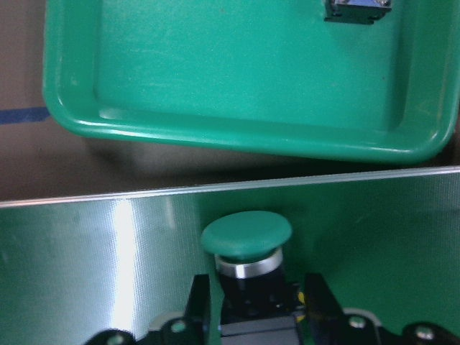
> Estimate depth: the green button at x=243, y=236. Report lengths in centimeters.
14.0 centimeters
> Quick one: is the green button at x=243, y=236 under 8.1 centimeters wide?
Yes
